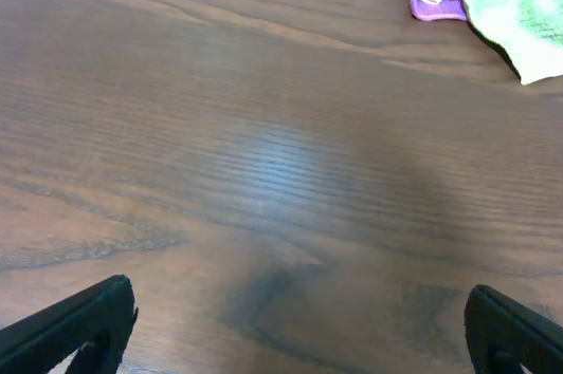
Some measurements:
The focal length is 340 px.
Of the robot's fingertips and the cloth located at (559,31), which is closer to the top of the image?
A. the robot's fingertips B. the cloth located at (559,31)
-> B. the cloth located at (559,31)
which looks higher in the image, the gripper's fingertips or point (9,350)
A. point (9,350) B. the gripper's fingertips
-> B. the gripper's fingertips
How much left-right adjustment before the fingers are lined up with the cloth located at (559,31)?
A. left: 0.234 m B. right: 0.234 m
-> B. right: 0.234 m
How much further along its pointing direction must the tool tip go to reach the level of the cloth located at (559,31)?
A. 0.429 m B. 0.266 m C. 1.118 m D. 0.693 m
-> B. 0.266 m
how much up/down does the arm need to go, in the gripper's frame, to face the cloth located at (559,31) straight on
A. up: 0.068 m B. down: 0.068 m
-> A. up: 0.068 m
